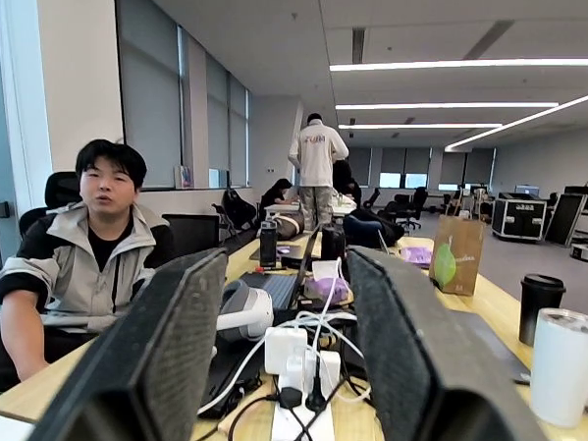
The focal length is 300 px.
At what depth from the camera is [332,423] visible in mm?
425

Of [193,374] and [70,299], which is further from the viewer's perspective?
[70,299]

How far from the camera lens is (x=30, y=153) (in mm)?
1283

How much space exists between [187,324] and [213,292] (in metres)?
0.018

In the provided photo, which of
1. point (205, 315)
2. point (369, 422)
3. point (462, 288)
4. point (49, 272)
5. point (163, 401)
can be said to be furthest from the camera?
point (462, 288)

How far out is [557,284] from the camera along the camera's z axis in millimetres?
701

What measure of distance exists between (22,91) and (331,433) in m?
1.677

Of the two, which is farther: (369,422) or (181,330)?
(369,422)

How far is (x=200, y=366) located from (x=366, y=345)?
0.045 metres

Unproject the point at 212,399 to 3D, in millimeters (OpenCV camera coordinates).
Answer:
(-130, 285, 460)

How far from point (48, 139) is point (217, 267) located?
1600mm

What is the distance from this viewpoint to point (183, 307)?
65mm

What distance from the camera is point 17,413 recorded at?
426 mm

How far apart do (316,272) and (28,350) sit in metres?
0.787

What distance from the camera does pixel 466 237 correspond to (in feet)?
3.627

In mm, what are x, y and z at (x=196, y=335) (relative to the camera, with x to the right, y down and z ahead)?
(-24, 28, 72)

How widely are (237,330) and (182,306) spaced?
1.908 ft

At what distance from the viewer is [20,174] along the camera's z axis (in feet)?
4.259

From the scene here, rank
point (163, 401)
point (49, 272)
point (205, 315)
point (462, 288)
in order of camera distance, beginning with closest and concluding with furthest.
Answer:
point (163, 401) → point (205, 315) → point (49, 272) → point (462, 288)

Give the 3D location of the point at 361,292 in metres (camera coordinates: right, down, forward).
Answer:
(0.019, 0.021, 0.085)

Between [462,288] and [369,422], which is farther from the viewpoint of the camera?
[462,288]

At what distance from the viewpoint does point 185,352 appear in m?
0.066

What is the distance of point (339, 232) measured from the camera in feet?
3.563
